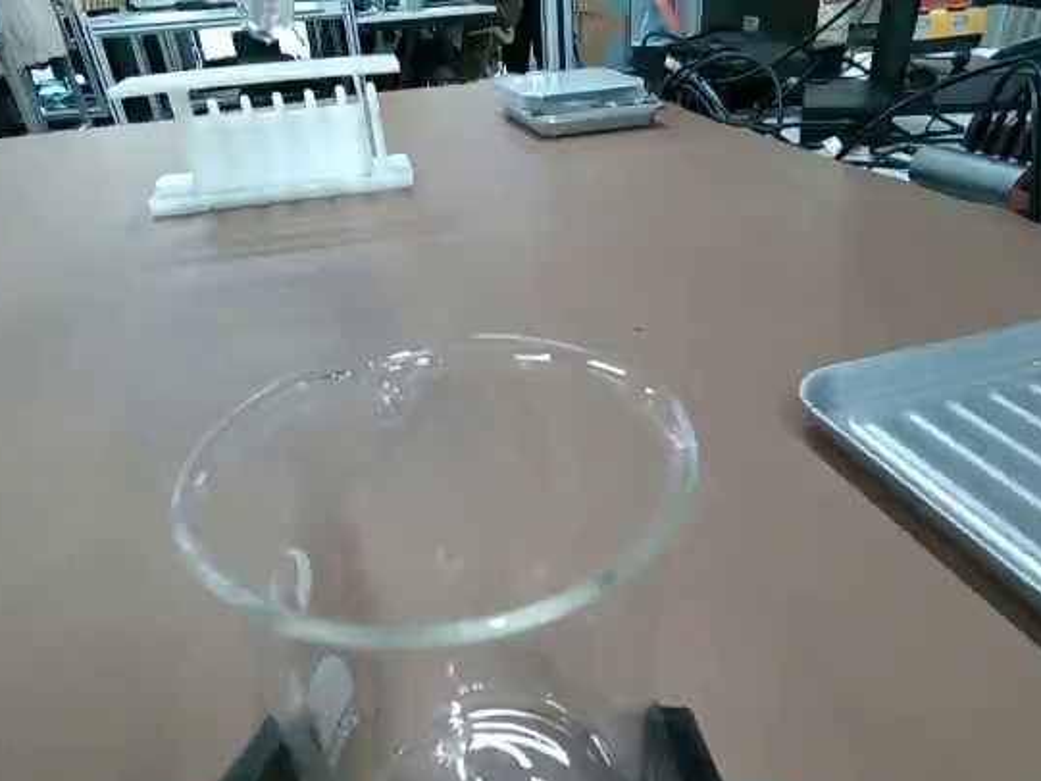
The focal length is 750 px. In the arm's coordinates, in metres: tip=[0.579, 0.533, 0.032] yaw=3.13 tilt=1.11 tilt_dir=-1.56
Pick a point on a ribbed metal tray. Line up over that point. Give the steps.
Ribbed metal tray: at (1007, 431)
Where the gripper would land: (494, 779)
Error right in the image ≈ 0.187 m
Error up in the image ≈ 0.139 m
Image right, in the arm's axes = (cos(yaw), sin(yaw)) = (cos(3.13), sin(3.13)) = (-1.000, 0.012)
Image up, in the arm's axes = (-sin(yaw), cos(yaw)) = (-0.012, -1.000)
Move = error right * image right + error up * image up = 0.187 * (-1.000, 0.012) + 0.139 * (-0.012, -1.000) = (-0.189, -0.137) m
Goal = tip + move = (0.579, 0.533) + (-0.189, -0.137) = (0.390, 0.396) m
Length of the move = sqrt((-0.189)^2 + (-0.137)^2) = 0.233 m
Lined up to begin with (within 0.02 m)? 0.233 >= 0.02, so no
